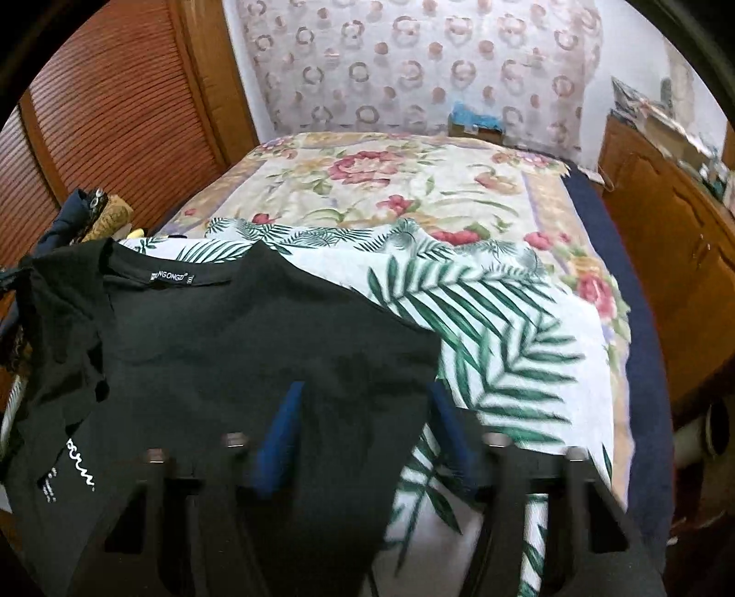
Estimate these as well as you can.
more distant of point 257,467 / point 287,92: Point 287,92
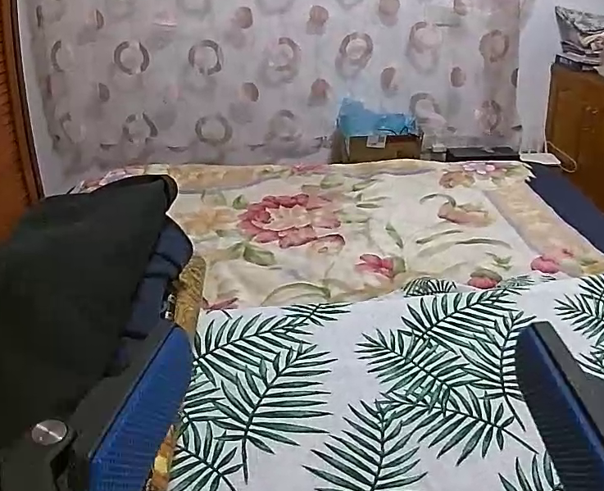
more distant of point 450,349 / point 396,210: Point 396,210
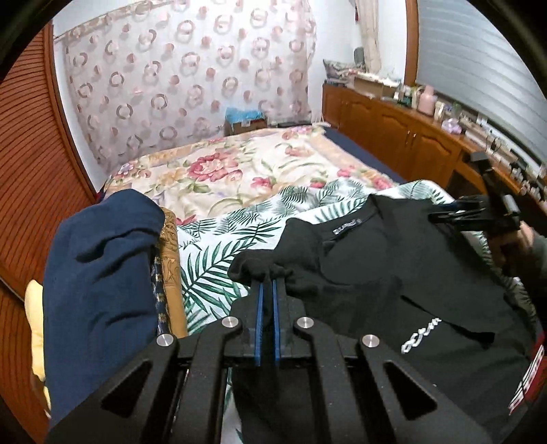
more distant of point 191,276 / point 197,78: Point 197,78
